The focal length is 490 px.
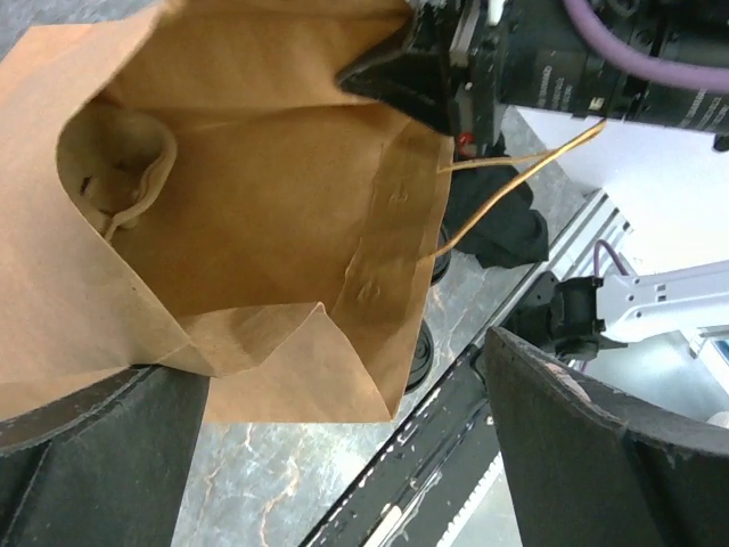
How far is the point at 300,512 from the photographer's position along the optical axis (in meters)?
0.487

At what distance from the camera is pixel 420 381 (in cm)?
57.1

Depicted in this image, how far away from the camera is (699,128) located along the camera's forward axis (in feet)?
0.663

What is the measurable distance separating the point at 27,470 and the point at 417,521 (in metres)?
0.540

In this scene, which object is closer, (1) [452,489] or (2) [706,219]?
(1) [452,489]

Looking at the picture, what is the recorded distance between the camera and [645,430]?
0.240ft

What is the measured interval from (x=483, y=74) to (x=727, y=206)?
685mm

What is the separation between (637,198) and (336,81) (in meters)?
0.670

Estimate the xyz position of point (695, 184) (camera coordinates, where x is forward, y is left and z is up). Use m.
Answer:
(0.711, -0.473, 0.128)

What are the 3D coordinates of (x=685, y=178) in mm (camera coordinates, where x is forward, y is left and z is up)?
(716, -462, 137)

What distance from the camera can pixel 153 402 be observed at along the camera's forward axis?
0.101m

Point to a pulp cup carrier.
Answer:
(117, 161)

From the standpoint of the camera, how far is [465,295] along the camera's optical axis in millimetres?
639

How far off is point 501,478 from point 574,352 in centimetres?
17.7

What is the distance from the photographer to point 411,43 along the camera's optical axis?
22.0cm

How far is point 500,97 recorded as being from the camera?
0.223 meters

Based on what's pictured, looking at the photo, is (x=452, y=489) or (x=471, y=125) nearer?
(x=471, y=125)

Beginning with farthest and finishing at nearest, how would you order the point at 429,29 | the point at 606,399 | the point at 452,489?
1. the point at 452,489
2. the point at 429,29
3. the point at 606,399
